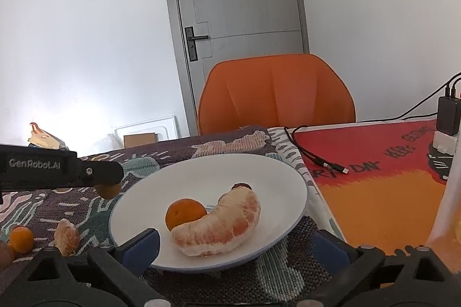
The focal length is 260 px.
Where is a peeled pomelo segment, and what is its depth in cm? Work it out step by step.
Location: (224, 225)
Opposite edges: (183, 252), (259, 201)
Size in pixels = sqrt((259 - 183)^2 + (252 - 201)^2) = 92 px
Real size ≈ 8.1 cm
Distance from the camera = focal length * real size / size in pixels = 260 * 8.1 / 92 = 22.9 cm
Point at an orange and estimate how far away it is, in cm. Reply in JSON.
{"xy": [186, 213], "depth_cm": 23.9}
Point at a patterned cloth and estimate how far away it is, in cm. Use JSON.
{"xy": [234, 284], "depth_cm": 19.7}
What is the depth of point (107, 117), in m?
1.67
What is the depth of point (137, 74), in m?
1.57
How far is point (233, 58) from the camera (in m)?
1.57
